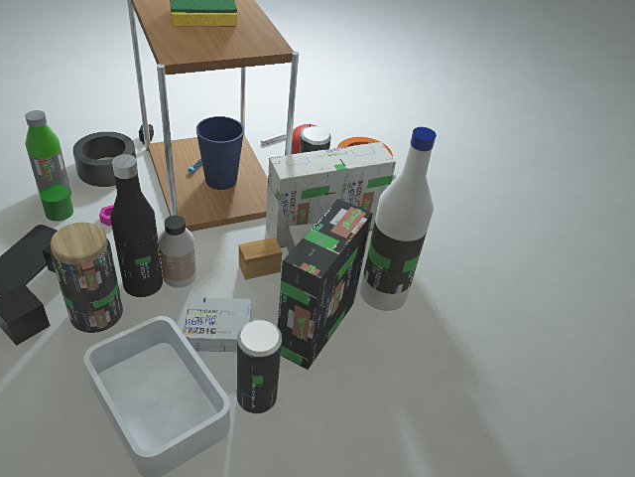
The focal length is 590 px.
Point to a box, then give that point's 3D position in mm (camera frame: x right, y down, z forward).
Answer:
(323, 183), at (10, -87, 935)

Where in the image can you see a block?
(260, 257)

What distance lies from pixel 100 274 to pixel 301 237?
32.0 centimetres

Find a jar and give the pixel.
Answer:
(86, 276)

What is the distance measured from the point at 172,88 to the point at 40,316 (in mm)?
698

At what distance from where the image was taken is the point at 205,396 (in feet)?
2.56

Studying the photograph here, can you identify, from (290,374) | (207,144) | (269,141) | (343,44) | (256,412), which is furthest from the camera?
(343,44)

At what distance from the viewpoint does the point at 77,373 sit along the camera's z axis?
790 mm

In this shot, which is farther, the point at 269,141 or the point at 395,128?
the point at 395,128

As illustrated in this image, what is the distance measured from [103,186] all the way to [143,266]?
0.959 feet

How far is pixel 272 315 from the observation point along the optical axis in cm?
89.4

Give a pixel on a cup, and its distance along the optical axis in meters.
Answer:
[220,153], 1.011 meters

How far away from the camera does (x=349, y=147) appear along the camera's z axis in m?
0.98

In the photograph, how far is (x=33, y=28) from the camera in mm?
1499

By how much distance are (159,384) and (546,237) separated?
728mm

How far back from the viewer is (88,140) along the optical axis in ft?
3.58

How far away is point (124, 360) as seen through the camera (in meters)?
0.81

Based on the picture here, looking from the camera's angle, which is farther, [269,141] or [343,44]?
[343,44]

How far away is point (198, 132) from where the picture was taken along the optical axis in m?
1.03

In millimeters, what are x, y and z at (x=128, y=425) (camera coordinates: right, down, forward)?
(-237, 234, 739)

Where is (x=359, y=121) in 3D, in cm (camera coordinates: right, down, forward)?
(9.4, -26.0, 132.0)
